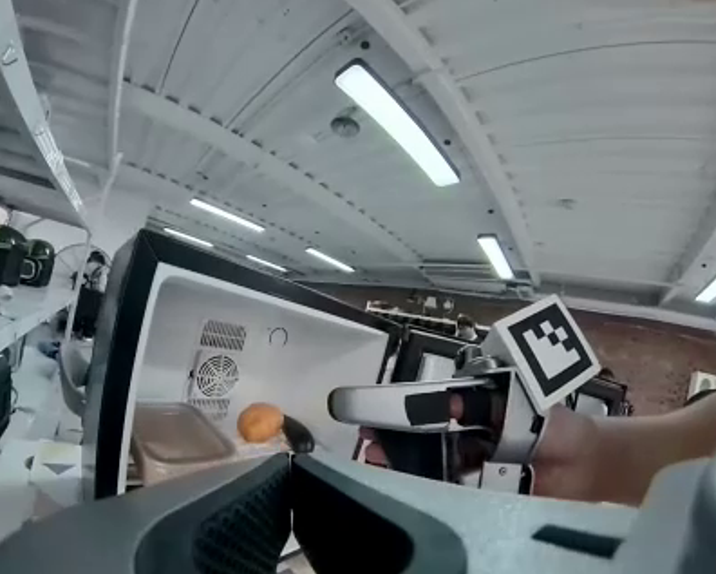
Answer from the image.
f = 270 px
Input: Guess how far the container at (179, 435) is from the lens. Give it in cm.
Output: 24.7 centimeters.
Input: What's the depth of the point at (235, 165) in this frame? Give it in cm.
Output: 296.9 centimeters.
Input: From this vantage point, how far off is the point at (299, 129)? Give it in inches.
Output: 91.8 inches.
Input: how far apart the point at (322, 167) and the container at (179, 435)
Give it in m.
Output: 3.040 meters.
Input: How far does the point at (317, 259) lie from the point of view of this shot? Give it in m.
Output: 4.625 meters.
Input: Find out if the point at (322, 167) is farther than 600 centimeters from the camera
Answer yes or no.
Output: No.
